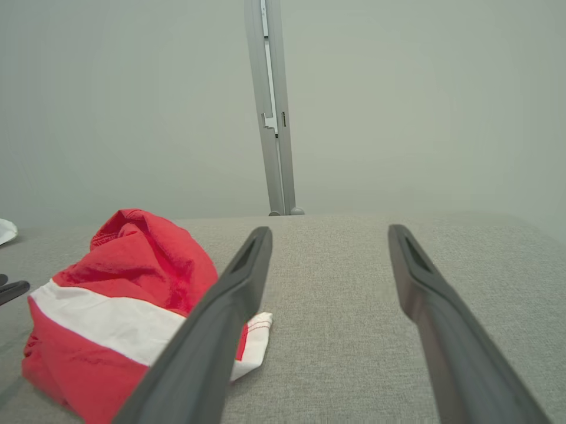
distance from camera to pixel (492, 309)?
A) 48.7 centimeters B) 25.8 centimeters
B)

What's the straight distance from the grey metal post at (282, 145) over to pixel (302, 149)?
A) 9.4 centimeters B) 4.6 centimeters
B)

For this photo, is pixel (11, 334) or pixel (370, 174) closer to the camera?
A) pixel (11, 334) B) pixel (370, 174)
A)

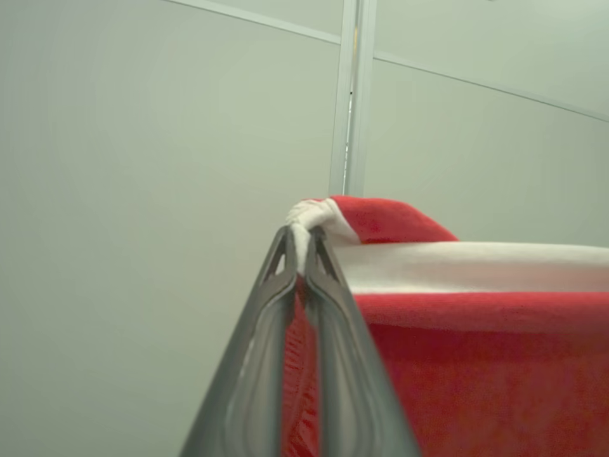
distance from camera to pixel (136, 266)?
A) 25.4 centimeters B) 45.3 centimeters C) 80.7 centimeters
B)

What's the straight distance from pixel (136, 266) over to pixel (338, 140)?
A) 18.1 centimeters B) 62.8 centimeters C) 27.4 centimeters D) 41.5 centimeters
D)

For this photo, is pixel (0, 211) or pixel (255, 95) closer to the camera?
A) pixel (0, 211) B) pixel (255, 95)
A)

